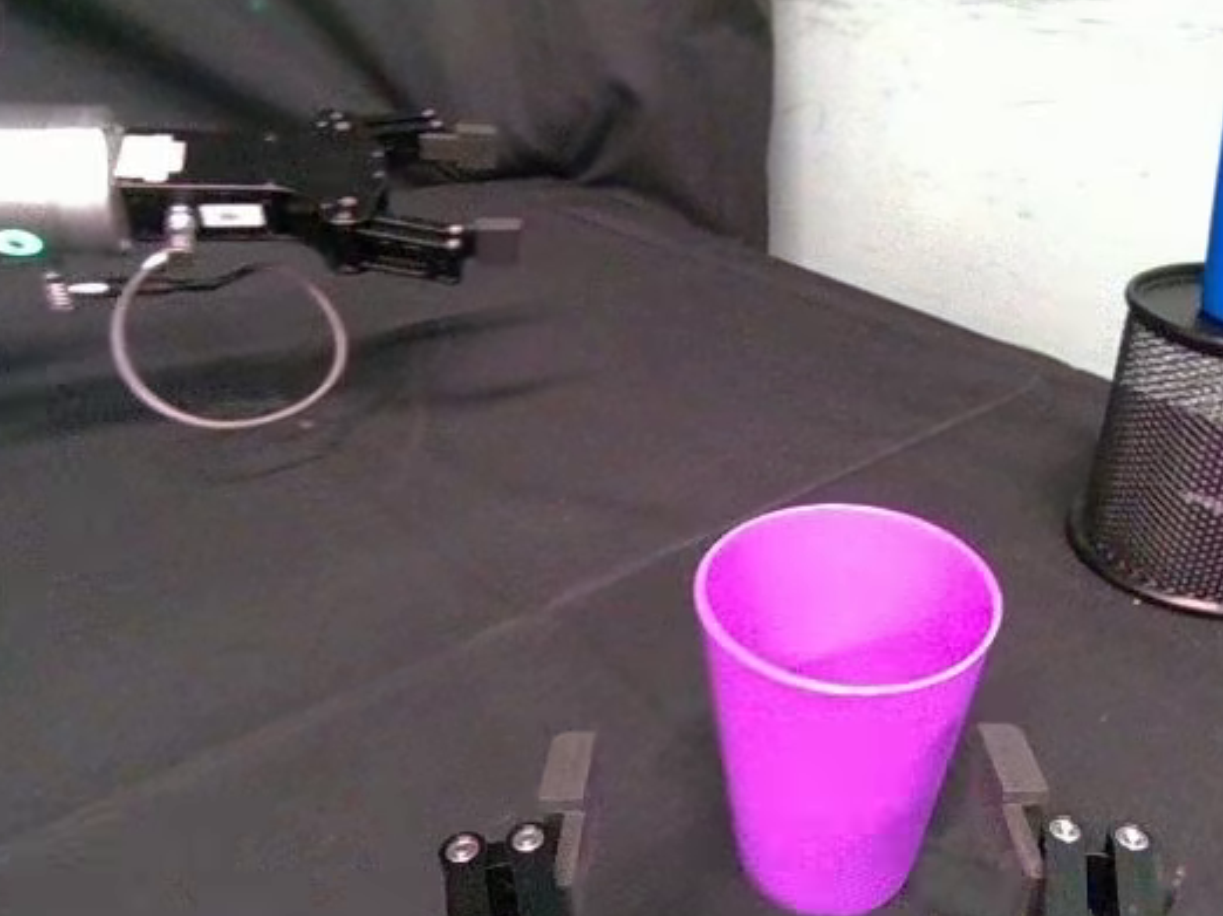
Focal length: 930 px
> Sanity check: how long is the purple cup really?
Best guess, 3.7 inches.
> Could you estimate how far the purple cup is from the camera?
Approximately 9.1 inches.
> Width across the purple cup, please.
About 2.1 inches.
